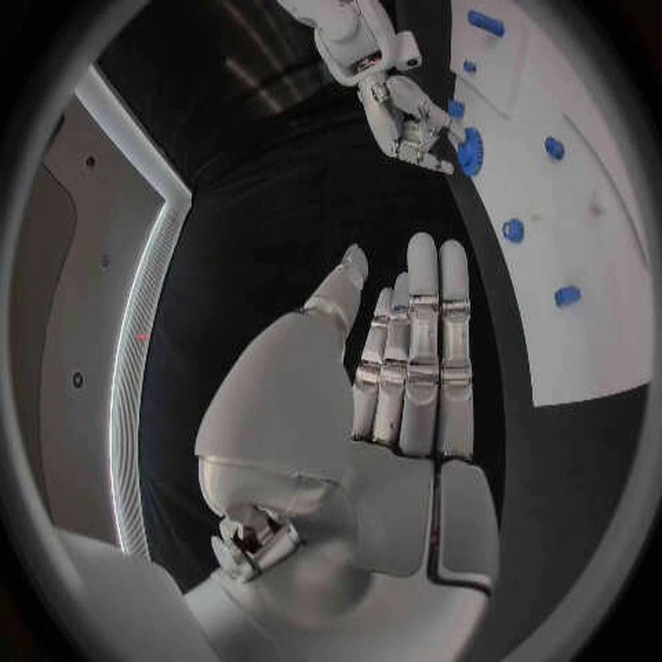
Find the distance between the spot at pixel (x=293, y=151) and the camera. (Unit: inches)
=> 42.5
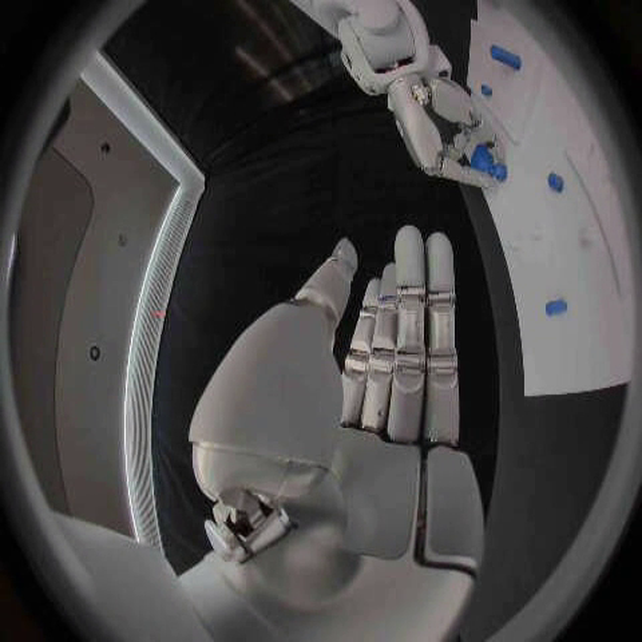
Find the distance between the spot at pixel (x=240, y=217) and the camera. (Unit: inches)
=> 41.2
